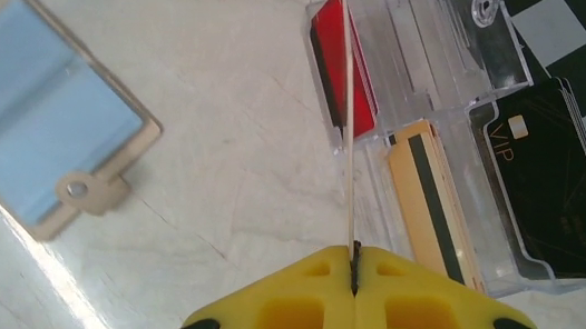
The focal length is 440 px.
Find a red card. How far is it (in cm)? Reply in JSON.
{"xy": [337, 68], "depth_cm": 28.6}
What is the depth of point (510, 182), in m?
0.222
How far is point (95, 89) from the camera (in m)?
0.299
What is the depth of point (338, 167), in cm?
30.2
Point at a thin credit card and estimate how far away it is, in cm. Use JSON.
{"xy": [362, 111], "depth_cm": 26.6}
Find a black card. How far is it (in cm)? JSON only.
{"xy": [554, 185], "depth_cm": 20.6}
